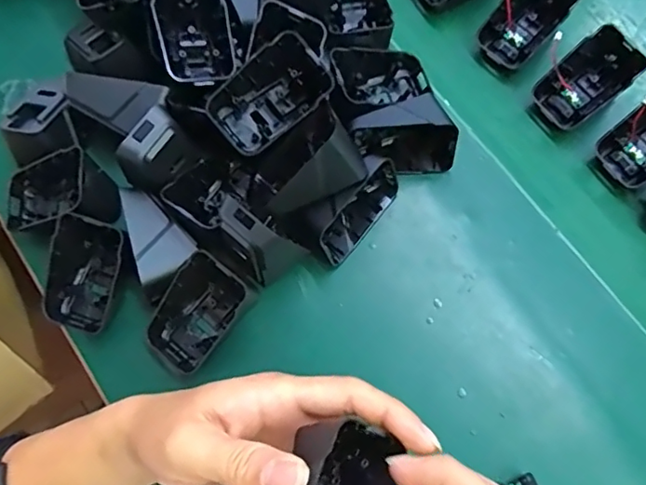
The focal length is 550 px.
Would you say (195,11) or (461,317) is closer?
(461,317)

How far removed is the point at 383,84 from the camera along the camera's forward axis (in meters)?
0.397

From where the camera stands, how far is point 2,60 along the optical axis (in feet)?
1.526

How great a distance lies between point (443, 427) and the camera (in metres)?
0.319

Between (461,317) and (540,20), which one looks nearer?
(461,317)

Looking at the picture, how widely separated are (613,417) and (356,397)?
0.587ft

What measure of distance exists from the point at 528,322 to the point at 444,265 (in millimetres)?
64

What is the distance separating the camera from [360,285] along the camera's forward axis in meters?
0.354

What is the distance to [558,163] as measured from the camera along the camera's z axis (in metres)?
0.387

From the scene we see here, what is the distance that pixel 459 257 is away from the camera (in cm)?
35.3

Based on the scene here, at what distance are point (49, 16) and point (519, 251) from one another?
398 millimetres

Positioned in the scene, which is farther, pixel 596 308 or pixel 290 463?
pixel 596 308

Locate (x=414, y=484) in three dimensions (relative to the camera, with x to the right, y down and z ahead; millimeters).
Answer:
(39, 104, 224)

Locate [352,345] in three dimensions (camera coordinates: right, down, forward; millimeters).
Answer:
(20, 66, 345)

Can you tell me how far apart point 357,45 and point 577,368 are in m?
0.251

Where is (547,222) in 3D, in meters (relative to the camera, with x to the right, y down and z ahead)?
(0.150, -0.012, 0.355)

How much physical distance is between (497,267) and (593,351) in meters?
0.078

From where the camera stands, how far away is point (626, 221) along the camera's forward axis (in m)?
0.365

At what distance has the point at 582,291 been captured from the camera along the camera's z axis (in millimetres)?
336

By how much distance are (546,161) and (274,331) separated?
226mm

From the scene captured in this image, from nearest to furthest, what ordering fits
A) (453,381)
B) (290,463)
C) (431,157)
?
(290,463), (453,381), (431,157)

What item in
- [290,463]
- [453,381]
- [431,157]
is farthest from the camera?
[431,157]

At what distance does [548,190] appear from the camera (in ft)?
1.241
